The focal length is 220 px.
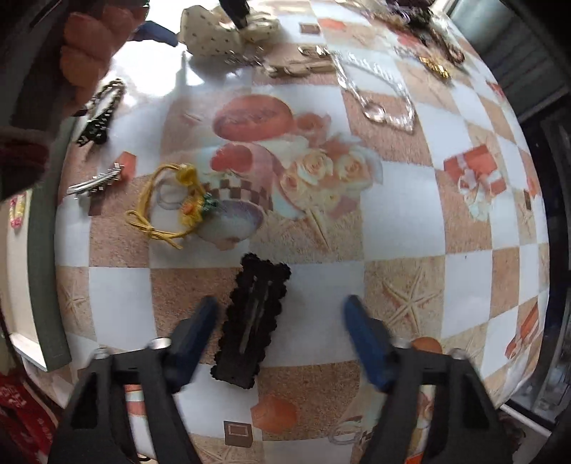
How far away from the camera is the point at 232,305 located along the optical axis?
4.55 inches

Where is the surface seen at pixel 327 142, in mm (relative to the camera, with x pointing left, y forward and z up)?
(-31, 127, 65)

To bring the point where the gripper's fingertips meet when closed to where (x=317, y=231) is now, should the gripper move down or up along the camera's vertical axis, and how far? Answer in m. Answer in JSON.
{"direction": "up", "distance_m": 0.044}

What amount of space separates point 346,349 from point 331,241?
6.7 centimetres

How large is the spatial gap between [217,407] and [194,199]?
0.452ft

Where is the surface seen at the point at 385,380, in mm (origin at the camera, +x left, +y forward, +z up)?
(-38, 61, -49)

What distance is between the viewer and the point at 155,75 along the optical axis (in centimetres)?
13.4

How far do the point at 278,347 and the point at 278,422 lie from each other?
0.202 ft

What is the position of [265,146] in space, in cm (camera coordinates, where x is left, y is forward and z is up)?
(0.9, 12.7, 6.1)

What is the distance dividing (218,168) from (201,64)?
4.49 inches

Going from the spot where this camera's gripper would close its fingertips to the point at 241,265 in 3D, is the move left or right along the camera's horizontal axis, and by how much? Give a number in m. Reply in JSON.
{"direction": "left", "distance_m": 0.023}

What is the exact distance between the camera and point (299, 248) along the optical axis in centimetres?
12.3

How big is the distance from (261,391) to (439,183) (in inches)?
7.44

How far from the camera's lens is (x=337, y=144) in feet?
0.42

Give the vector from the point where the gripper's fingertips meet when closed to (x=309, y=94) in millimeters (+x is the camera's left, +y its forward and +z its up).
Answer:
(-21, 1, 144)

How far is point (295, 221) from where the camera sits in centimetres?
12.4

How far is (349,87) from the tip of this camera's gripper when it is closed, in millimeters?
166

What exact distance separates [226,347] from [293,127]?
0.14 meters

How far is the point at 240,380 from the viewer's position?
11.0 centimetres

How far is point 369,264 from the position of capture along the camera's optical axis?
0.12 m

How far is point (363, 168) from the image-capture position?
126mm

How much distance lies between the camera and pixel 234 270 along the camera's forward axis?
0.401ft
